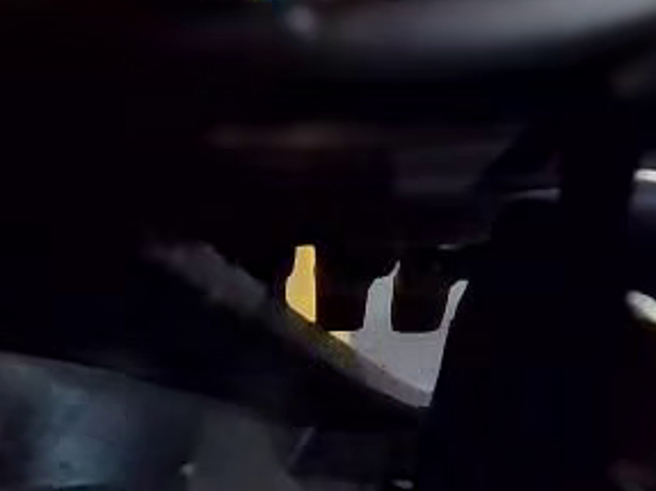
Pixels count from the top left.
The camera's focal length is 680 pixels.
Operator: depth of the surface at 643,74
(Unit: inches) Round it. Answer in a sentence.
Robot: The surface at 643,74 sits 2 in from the camera.
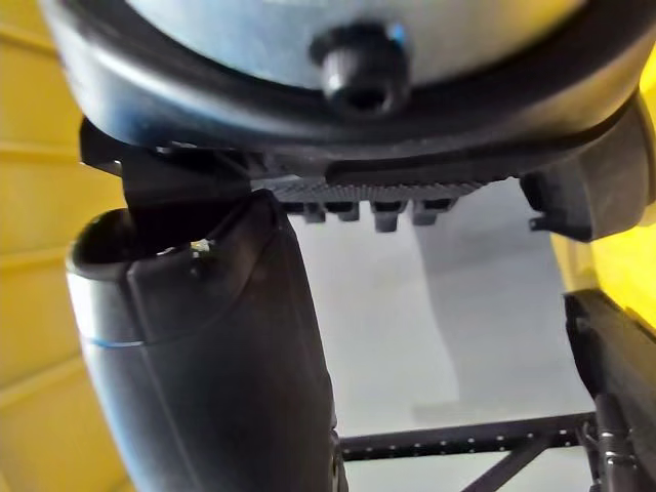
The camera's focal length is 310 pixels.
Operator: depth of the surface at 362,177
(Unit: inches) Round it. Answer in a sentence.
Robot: The surface at 362,177 sits 3 in from the camera.
